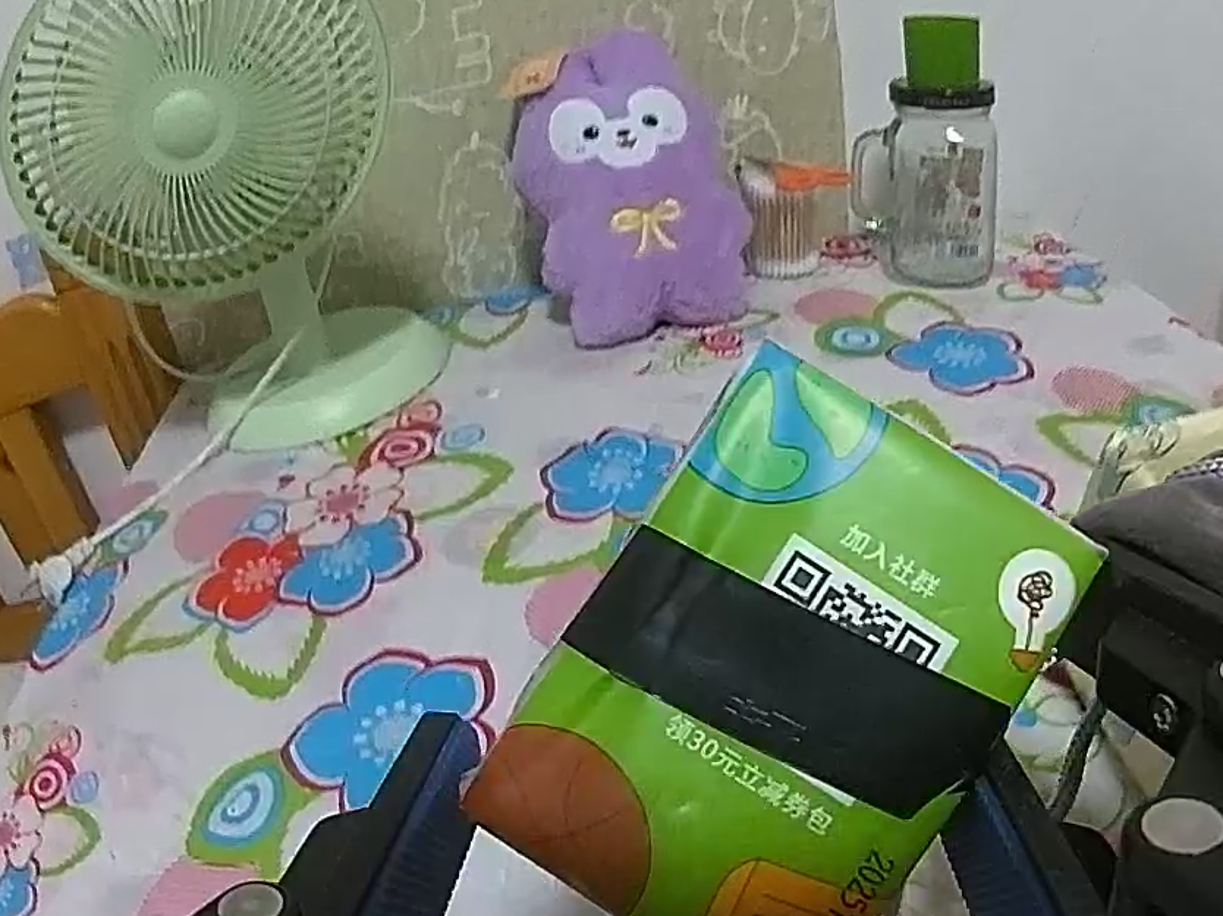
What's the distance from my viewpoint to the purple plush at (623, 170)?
54.4 centimeters
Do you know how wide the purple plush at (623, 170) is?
12.4 centimeters
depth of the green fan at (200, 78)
35.2 centimeters
